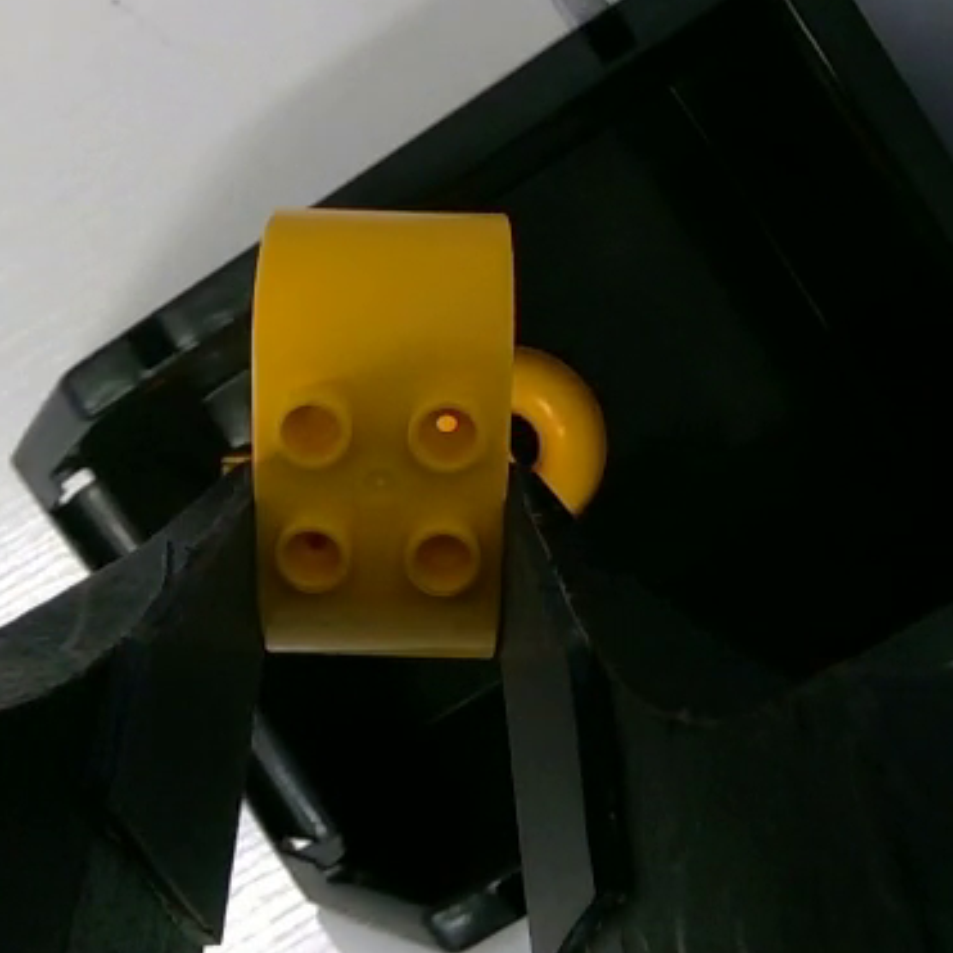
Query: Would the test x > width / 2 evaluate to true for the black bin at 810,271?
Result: yes
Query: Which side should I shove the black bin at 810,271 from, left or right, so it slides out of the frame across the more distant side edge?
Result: right
